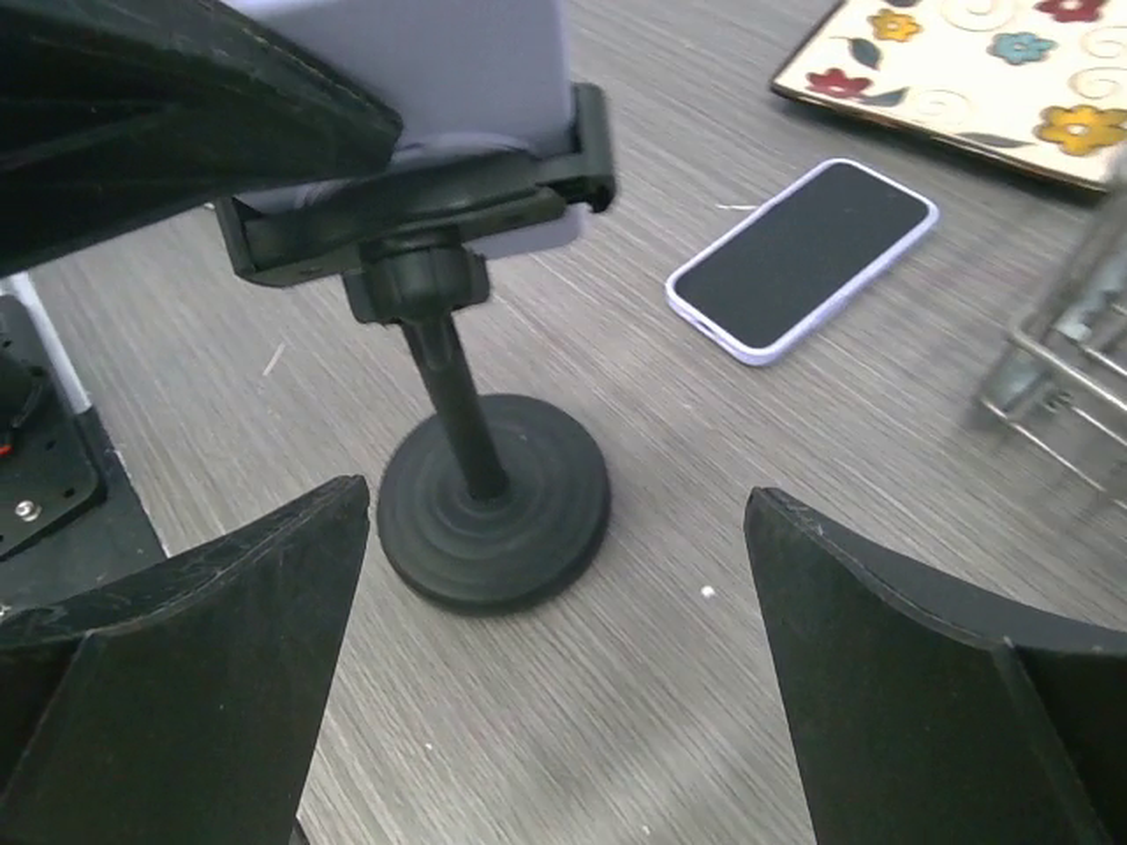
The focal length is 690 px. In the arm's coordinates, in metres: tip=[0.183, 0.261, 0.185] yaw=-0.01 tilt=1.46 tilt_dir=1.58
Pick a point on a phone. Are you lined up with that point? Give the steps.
Phone: pixel (784, 271)
Spot straight below the gripper: (617, 684)
Offset right in the picture: about 0.099 m
Offset up in the picture: about 0.207 m
Picture right, in the arm's axes = (cos(yaw), sin(yaw)) = (cos(-0.01), sin(-0.01)) = (1.000, -0.010)
Picture up, in the arm's axes = (-sin(yaw), cos(yaw)) = (0.010, 1.000)
Move = offset right * picture right + offset up * picture up = 0.099 * (1.000, -0.010) + 0.207 * (0.010, 1.000) = (0.101, 0.206) m
Target = tip + move = (0.183, 0.261) + (0.101, 0.206) = (0.284, 0.467) m
Distance to move = sqrt(0.101^2 + 0.206^2) = 0.229 m
Lined up (within 0.02 m)? 0.229 >= 0.02, so no
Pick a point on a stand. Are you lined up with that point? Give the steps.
Stand: pixel (495, 492)
Spot straight below the gripper: (617, 684)
Offset right in the picture: about -0.051 m
Offset up in the picture: about 0.080 m
Picture right, in the arm's axes = (cos(yaw), sin(yaw)) = (cos(-0.01), sin(-0.01)) = (1.000, -0.010)
Picture up, in the arm's axes = (-sin(yaw), cos(yaw)) = (0.010, 1.000)
Move = offset right * picture right + offset up * picture up = -0.051 * (1.000, -0.010) + 0.080 * (0.010, 1.000) = (-0.050, 0.081) m
Target = tip + move = (0.183, 0.261) + (-0.050, 0.081) = (0.133, 0.342) m
Distance to move = sqrt((-0.050)^2 + 0.081^2) = 0.095 m
Lined up (within 0.02 m)? 0.095 >= 0.02, so no
